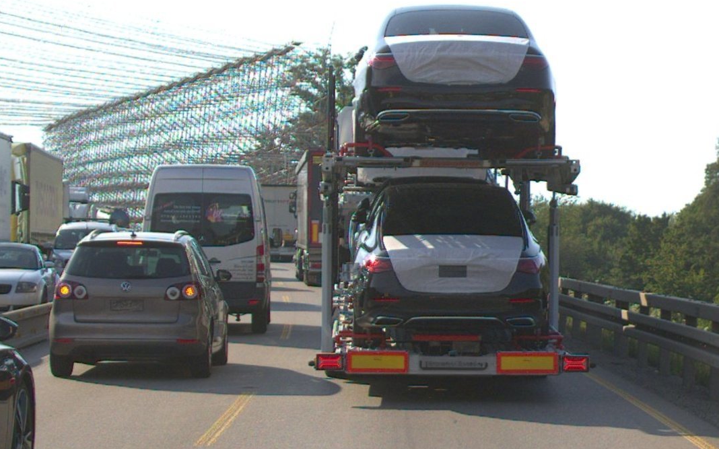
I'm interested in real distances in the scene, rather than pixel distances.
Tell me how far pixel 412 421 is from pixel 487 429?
0.85 metres

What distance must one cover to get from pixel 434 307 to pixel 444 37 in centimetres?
242

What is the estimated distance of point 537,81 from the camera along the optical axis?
2038 centimetres

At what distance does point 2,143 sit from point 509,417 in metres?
36.2

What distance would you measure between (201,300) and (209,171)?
11.1 metres

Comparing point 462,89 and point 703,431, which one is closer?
point 703,431

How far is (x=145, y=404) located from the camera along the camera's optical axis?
20.7 m

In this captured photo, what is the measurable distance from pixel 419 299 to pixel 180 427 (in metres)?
3.17

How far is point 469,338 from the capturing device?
22.4 meters

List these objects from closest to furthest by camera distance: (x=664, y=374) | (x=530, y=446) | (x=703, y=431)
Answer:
(x=530, y=446) → (x=703, y=431) → (x=664, y=374)

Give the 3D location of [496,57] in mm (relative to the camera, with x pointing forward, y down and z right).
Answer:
(20690, -1488, 1228)

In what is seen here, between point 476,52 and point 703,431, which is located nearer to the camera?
point 703,431

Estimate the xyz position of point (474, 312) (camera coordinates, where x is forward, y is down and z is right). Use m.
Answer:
(22.42, 0.84, 1.11)

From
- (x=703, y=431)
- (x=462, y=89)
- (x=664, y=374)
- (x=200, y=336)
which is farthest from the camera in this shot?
(x=664, y=374)

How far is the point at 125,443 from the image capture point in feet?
56.0

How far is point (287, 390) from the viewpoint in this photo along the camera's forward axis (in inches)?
894

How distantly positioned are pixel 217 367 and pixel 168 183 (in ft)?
36.1

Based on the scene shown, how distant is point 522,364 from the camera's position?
2090 centimetres

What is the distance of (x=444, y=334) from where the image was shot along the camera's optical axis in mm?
22389

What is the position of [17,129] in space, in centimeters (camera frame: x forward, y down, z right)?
(5671, -229, -833)

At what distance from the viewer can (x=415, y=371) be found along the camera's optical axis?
20768 millimetres

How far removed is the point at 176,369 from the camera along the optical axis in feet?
86.1

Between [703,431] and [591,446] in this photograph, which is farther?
[703,431]
